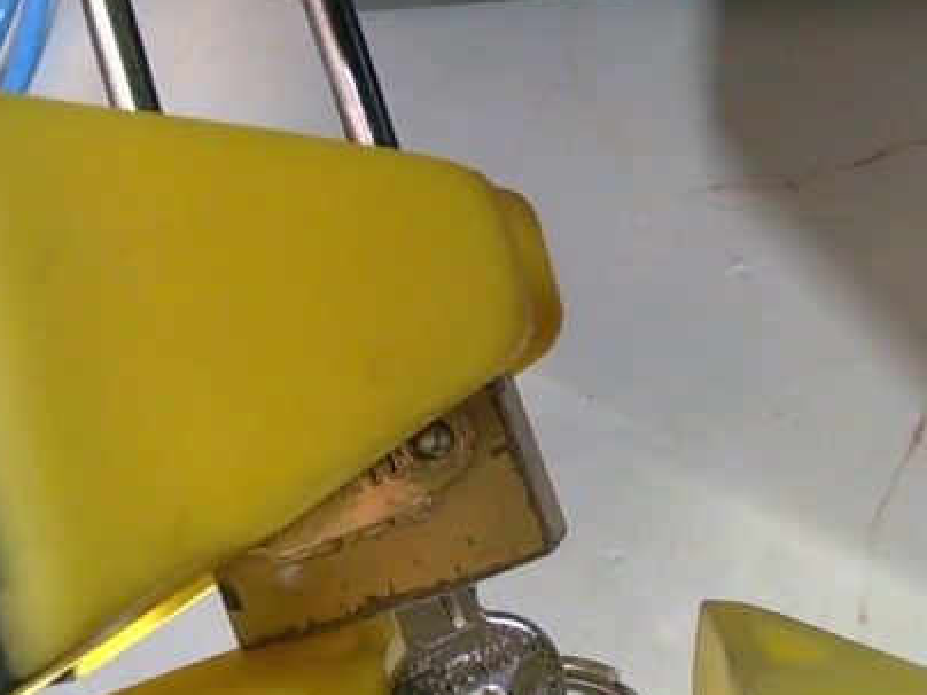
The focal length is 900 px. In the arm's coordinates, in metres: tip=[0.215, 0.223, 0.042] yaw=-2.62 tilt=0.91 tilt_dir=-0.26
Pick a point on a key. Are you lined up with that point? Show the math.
Key: pixel (464, 691)
Spot straight below the gripper: (568, 643)
Error right in the picture ≈ 0.004 m
Error up in the picture ≈ 0.000 m
Picture right, in the arm's axes = (cos(yaw), sin(yaw)) = (cos(-2.62), sin(-2.62)) = (-0.867, -0.498)
Picture up, in the arm's axes = (-sin(yaw), cos(yaw)) = (0.498, -0.867)
Move = error right × picture right + error up × picture up = 0.004 × (-0.867, -0.498) + 0.000 × (0.498, -0.867) = (-0.003, -0.002) m
Goal = tip + move = (0.215, 0.223) + (-0.003, -0.002) = (0.212, 0.221) m
Distance to move = √((-0.003)² + (-0.002)²) = 0.004 m
Lined up (within 0.02 m)? 0.004 < 0.02, so yes
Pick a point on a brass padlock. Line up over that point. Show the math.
Brass padlock: pixel (402, 540)
Spot straight below the gripper: (568, 643)
Error right in the picture ≈ 0.006 m (measured parallel to the ground, though from here the point appears left of the landing spot)
Error up in the picture ≈ 0.013 m
Picture right, in the arm's axes = (cos(yaw), sin(yaw)) = (cos(-2.62), sin(-2.62)) = (-0.867, -0.498)
Picture up, in the arm's axes = (-sin(yaw), cos(yaw)) = (0.498, -0.867)
Move = error right × picture right + error up × picture up = 0.006 × (-0.867, -0.498) + 0.013 × (0.498, -0.867) = (0.001, -0.014) m
Goal = tip + move = (0.215, 0.223) + (0.001, -0.014) = (0.216, 0.209) m
Distance to move = √(0.001² + (-0.014)²) = 0.014 m
Lined up to begin with (within 0.02 m)? 0.014 < 0.02, so yes
